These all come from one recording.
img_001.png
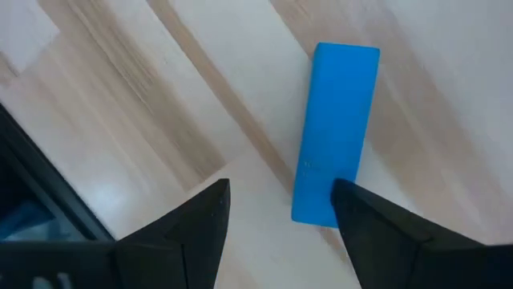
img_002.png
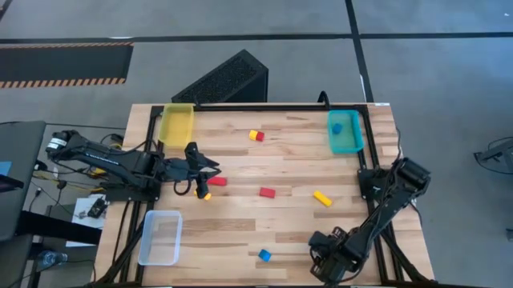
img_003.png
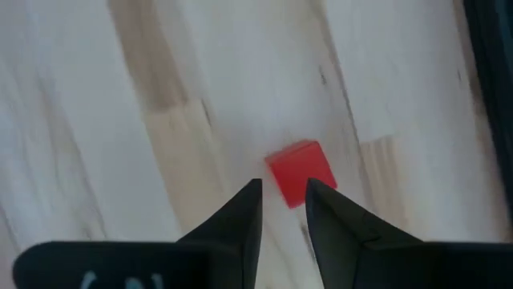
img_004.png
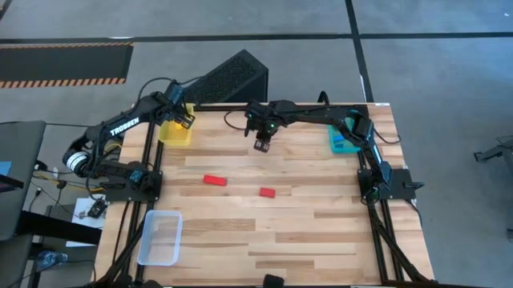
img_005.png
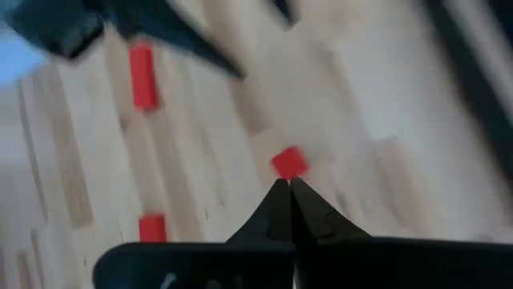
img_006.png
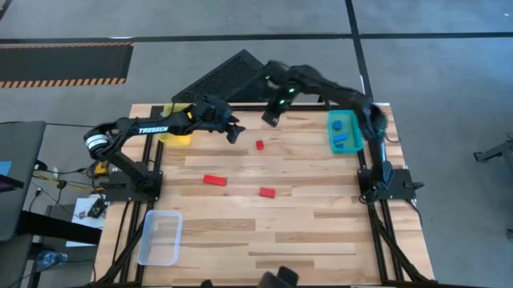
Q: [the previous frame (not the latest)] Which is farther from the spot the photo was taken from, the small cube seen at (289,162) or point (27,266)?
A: As for the small cube seen at (289,162) and point (27,266), the farther away is point (27,266).
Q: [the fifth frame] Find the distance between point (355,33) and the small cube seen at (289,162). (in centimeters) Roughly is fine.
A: In the real scene, point (355,33) and the small cube seen at (289,162) are separated by 16 cm, point to point.
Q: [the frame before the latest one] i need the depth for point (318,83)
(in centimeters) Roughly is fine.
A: Seen from the camera, point (318,83) lies at a depth of 29 cm.
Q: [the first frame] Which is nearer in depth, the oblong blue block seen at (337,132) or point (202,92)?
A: Of the oblong blue block seen at (337,132) and point (202,92), the one in front from the camera's view is the oblong blue block seen at (337,132).
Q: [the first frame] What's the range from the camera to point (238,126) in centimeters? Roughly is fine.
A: Measured from the camera, point (238,126) is 13 cm away.
